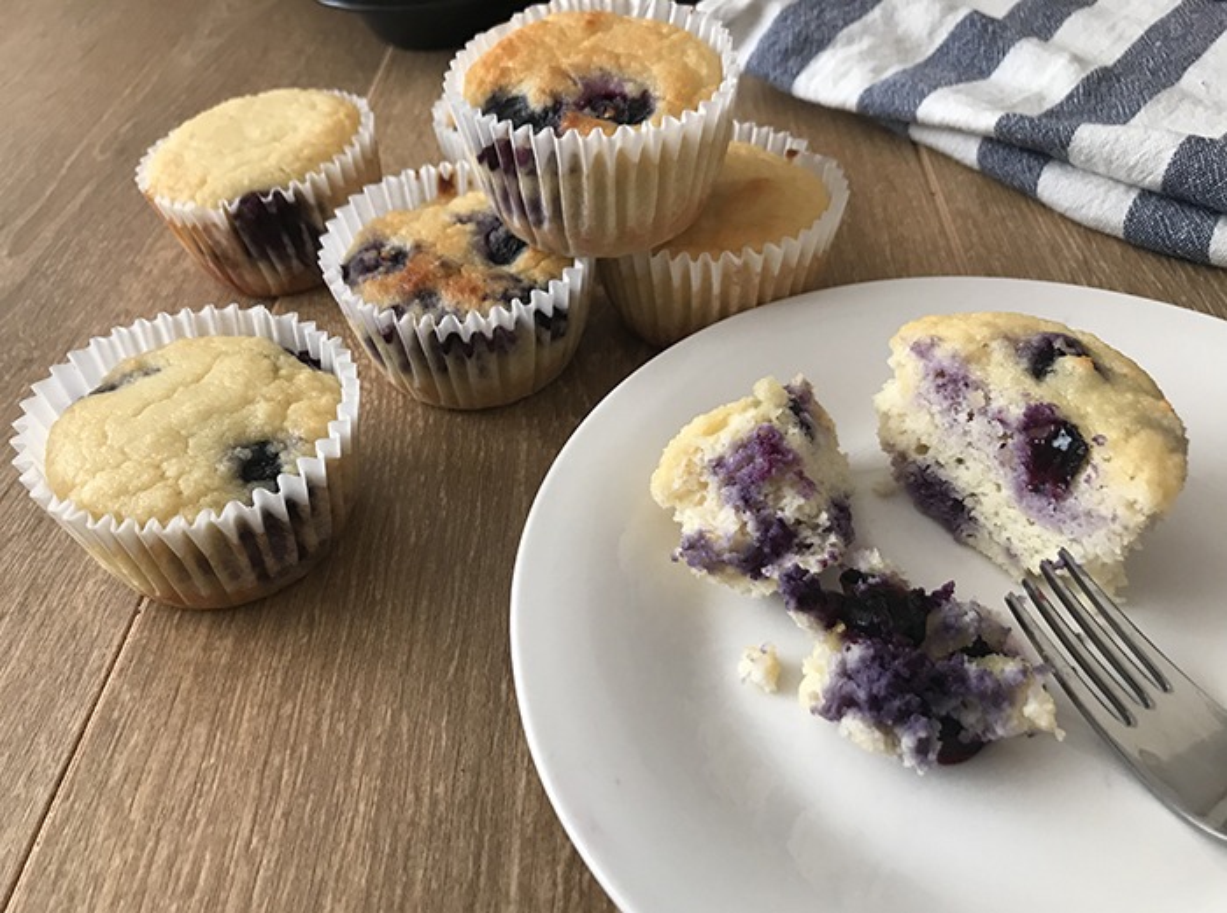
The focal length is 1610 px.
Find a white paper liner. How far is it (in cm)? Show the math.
Position in the image: (209, 537)
Opposite edges: (16, 421), (346, 512)
Apparent size = √((346 - 16)² + (512 - 421)²) = 342 px
True size ≈ 6.7 cm
Depth = focal length × true size / apparent size = 1610 × 6.7 / 342 = 31.5 cm
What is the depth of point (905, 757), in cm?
27.8
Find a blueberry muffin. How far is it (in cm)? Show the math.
Position in the image: (197, 451)
Opposite edges: (18, 465), (351, 440)
Apparent size = √((351 - 18)² + (465 - 440)²) = 334 px
True size ≈ 6.6 cm
Depth = focal length × true size / apparent size = 1610 × 6.6 / 334 = 31.8 cm
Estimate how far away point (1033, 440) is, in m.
0.305
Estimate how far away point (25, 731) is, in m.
0.310
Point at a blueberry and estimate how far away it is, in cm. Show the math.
Position in the image: (1050, 451)
Opposite edges: (1043, 403), (1059, 498)
Apparent size = √((1059 - 1043)² + (498 - 403)²) = 96 px
True size ≈ 1.8 cm
Depth = focal length × true size / apparent size = 1610 × 1.8 / 96 = 30.2 cm
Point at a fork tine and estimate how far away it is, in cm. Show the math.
Position in the image: (1098, 628)
Opposite edges: (1049, 561), (1150, 707)
Apparent size = √((1150 - 1049)² + (707 - 561)²) = 178 px
True size ≈ 3.2 cm
Depth = focal length × true size / apparent size = 1610 × 3.2 / 178 = 28.9 cm
